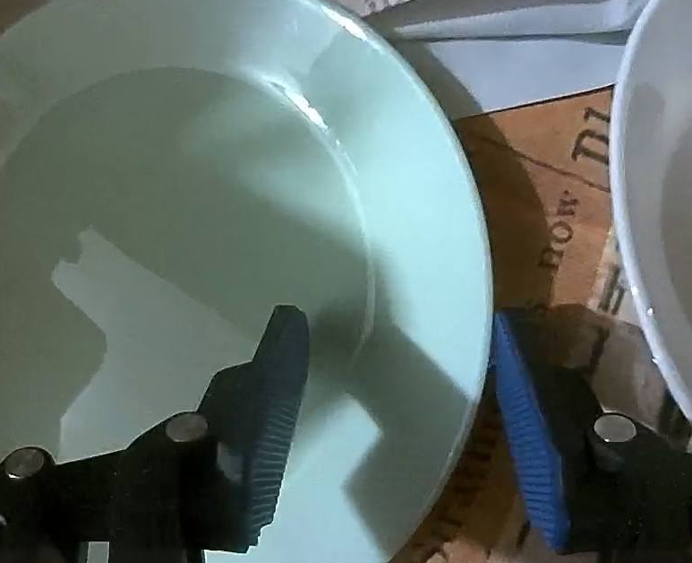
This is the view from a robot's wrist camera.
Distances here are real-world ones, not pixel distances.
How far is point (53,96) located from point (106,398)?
approx 9.3 cm
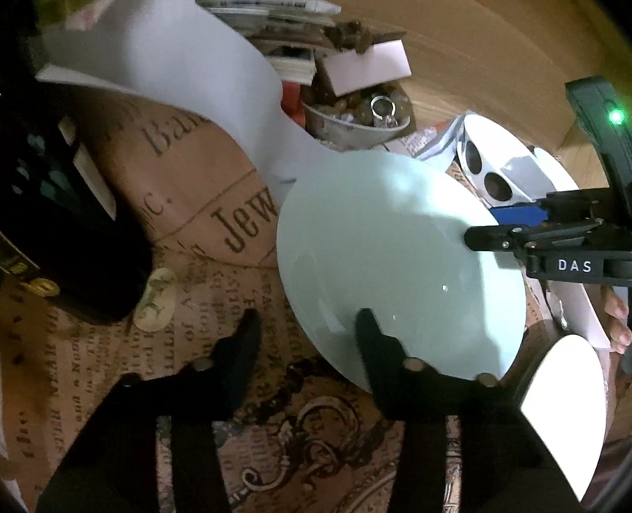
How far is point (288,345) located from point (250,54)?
approx 14.5 cm
